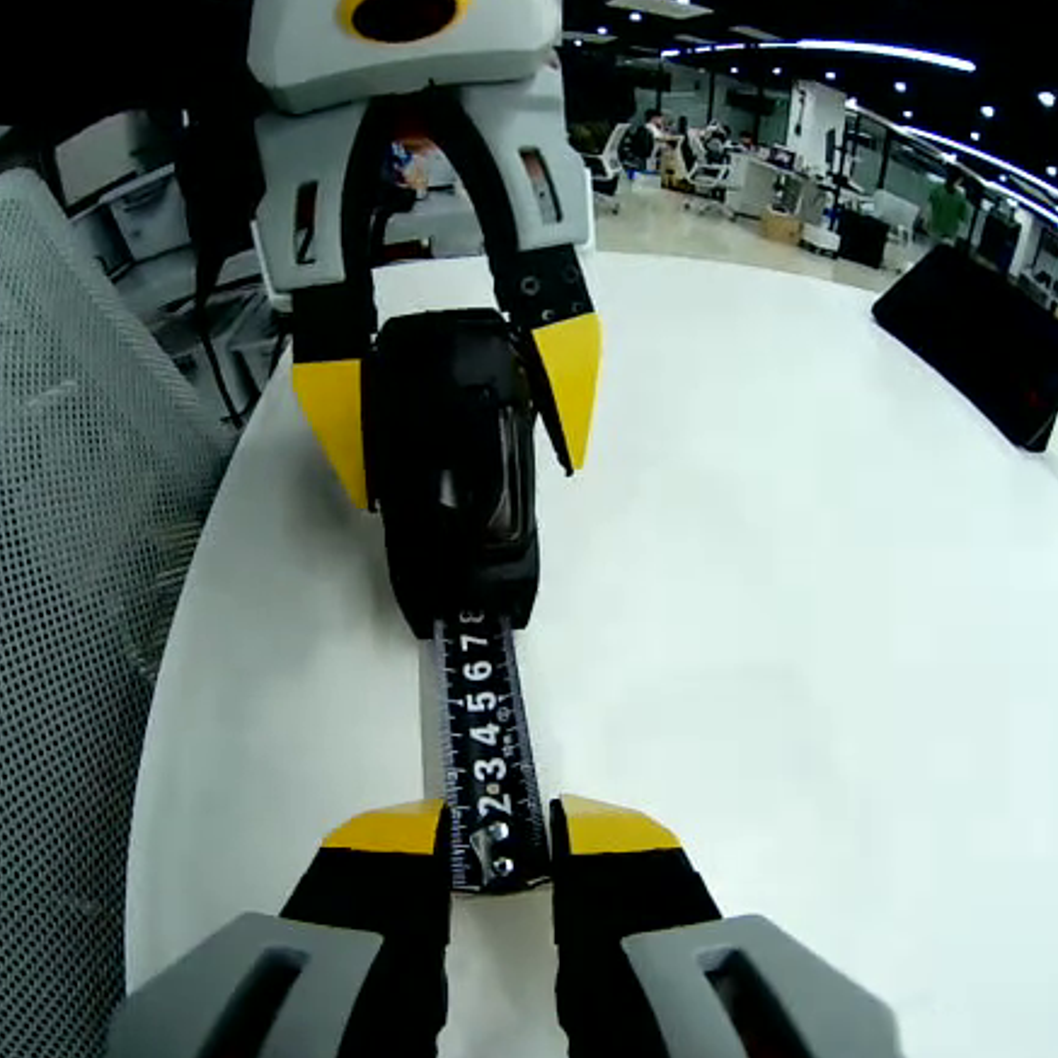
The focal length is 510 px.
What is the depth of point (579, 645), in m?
0.164
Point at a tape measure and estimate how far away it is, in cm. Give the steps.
Location: (485, 742)
Opposite edges: (444, 755), (531, 748)
Size in the image = sqrt((531 - 444)^2 + (755 - 748)^2) = 87 px
True size ≈ 2.2 cm
Depth = focal length * true size / size in the image = 510 * 2.2 / 87 = 12.9 cm
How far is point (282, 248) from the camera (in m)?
0.116
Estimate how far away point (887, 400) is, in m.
0.271
